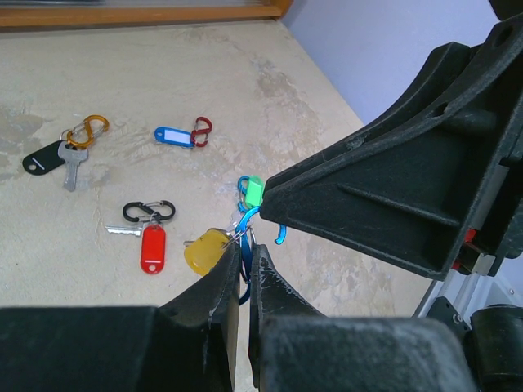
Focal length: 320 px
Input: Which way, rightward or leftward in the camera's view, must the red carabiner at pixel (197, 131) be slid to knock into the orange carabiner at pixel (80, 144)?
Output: Leftward.
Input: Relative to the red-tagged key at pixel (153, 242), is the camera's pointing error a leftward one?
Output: No.
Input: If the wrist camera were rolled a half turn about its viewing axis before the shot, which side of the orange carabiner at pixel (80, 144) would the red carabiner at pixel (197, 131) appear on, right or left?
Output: Left.
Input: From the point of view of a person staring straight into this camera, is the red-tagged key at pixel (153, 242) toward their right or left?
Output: Right.
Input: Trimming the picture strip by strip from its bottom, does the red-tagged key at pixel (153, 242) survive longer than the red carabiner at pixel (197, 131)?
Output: No.
